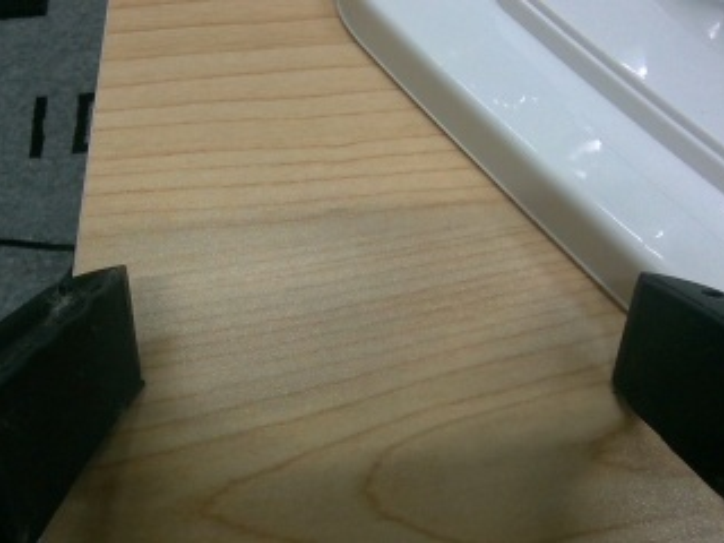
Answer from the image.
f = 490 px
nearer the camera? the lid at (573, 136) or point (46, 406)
Point (46, 406)
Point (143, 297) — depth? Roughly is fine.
10 cm
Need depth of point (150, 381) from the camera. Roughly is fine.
10 cm
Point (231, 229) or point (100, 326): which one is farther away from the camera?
Point (231, 229)
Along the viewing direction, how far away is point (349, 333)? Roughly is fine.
10 cm
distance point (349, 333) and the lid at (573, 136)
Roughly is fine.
7 cm
